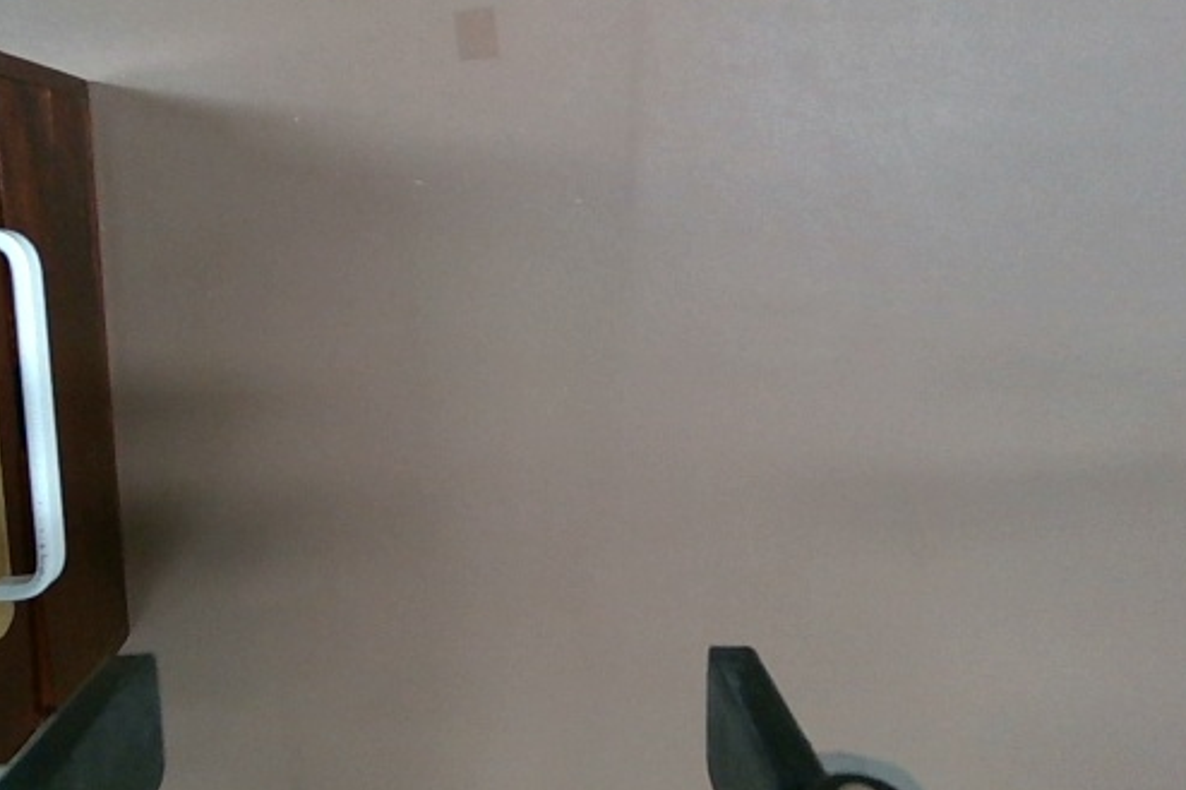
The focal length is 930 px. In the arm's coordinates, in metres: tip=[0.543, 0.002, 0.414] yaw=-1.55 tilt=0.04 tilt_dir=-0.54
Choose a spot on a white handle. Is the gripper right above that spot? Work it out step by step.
White handle: at (27, 286)
Where the gripper would land: (457, 321)
Gap right in the image ≈ -0.188 m
Gap up in the image ≈ 0.039 m
Image right, in the arm's axes = (cos(yaw), sin(yaw)) = (cos(-1.55), sin(-1.55)) = (0.021, -1.000)
Image up, in the arm's axes = (-sin(yaw), cos(yaw)) = (1.000, 0.021)
Move = gap right * image right + gap up * image up = -0.188 * (0.021, -1.000) + 0.039 * (1.000, 0.021) = (0.035, 0.189) m
Target = tip + move = (0.543, 0.002) + (0.035, 0.189) = (0.578, 0.191) m
Distance to move = sqrt(0.035^2 + 0.189^2) = 0.192 m
Lined up (within 0.02 m)? 0.192 >= 0.02, so no
